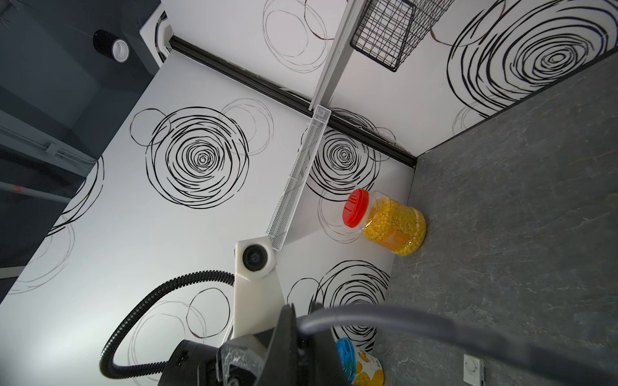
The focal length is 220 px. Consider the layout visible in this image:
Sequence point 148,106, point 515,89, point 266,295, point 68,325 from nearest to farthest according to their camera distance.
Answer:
point 266,295, point 515,89, point 68,325, point 148,106

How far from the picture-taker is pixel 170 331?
0.583 metres

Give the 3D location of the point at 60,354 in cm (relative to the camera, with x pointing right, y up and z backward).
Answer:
(-59.0, -37.0, -52.5)

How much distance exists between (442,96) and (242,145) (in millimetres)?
607

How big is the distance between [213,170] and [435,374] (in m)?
0.725

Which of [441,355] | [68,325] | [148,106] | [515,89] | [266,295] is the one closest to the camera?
[266,295]

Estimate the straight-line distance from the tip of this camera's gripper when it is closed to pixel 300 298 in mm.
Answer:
626

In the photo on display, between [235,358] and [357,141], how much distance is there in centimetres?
78.6

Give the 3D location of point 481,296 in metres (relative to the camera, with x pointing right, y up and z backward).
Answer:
(0.325, -0.176, -0.391)

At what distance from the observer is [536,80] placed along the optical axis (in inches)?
18.02

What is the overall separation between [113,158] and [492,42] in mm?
993

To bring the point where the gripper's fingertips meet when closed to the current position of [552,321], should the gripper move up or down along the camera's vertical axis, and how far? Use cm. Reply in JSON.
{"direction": "down", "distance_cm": 11.4}

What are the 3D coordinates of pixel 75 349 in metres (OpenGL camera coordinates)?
(-0.561, -0.363, -0.533)

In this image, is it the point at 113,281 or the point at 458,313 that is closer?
the point at 458,313

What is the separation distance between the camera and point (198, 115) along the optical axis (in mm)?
724

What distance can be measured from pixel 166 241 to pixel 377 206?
607mm

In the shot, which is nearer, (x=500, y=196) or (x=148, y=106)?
(x=500, y=196)

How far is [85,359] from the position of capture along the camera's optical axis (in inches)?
20.98

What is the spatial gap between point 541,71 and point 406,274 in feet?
1.675

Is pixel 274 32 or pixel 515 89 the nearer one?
pixel 515 89

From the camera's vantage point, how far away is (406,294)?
0.569 metres

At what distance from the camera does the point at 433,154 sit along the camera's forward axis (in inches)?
27.26

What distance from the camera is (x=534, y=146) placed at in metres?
0.406

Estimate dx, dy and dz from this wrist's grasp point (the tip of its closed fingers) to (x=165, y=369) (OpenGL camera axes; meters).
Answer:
(-0.125, -0.099, -0.100)

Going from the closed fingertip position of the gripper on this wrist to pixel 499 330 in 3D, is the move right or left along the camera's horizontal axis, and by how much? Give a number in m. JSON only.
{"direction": "right", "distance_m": 0.316}

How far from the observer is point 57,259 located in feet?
1.854

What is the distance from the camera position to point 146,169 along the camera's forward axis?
2.153ft
